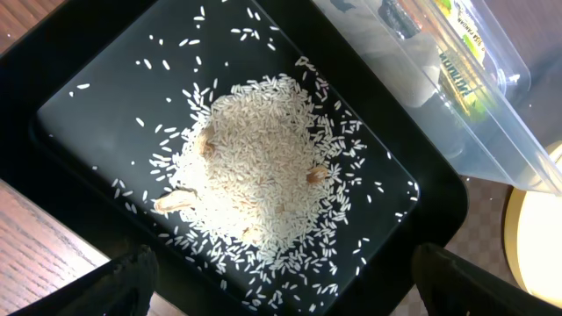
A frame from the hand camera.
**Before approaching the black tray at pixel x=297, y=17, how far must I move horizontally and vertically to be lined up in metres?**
right 0.010 m / up 0.073 m

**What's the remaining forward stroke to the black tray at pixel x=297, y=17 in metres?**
0.145 m

